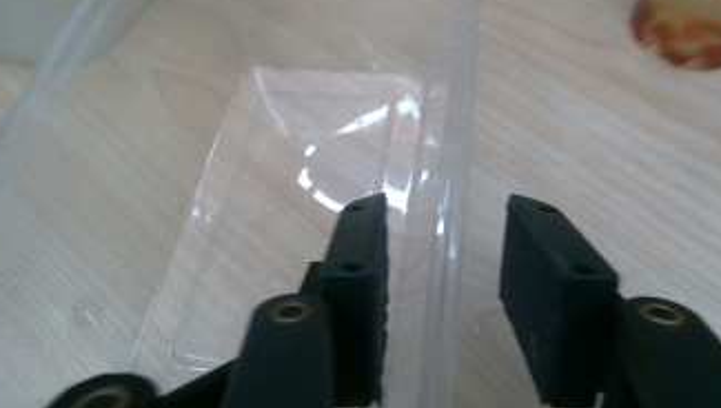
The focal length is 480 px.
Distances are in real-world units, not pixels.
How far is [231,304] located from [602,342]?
0.12m

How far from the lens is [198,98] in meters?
0.21

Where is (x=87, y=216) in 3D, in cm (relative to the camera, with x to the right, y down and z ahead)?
(-10.1, 0.5, 18.6)

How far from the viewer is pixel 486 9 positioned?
21.9 cm

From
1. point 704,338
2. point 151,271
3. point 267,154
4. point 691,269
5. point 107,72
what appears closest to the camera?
point 704,338

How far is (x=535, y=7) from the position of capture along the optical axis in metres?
0.22

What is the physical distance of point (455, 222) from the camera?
0.17 m

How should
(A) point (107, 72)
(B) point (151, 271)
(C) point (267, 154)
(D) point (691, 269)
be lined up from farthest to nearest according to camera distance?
(A) point (107, 72)
(C) point (267, 154)
(B) point (151, 271)
(D) point (691, 269)

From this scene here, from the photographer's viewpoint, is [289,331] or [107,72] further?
[107,72]

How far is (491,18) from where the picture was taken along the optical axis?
0.22 metres

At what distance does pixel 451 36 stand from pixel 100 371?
185 mm

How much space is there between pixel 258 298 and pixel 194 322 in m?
0.02

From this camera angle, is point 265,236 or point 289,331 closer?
point 289,331

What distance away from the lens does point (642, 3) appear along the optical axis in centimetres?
19.5

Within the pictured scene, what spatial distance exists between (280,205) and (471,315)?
0.08 metres

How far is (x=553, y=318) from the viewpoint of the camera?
0.07 metres

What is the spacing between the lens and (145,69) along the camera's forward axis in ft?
0.73

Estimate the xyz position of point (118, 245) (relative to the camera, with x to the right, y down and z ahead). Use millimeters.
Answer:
(-86, 15, 178)

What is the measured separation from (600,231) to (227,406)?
144mm

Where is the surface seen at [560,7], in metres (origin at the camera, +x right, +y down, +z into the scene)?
(0.091, -0.090, 0.215)

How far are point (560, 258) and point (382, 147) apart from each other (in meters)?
0.12

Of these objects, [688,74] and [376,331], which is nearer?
[376,331]

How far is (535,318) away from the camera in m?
0.08
